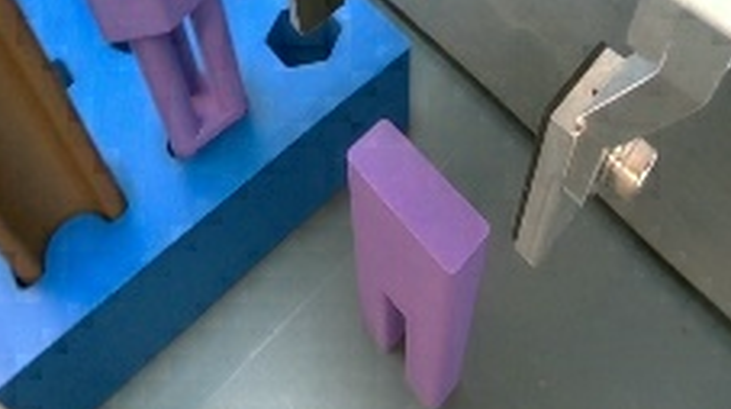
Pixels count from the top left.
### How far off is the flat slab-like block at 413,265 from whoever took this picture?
177mm

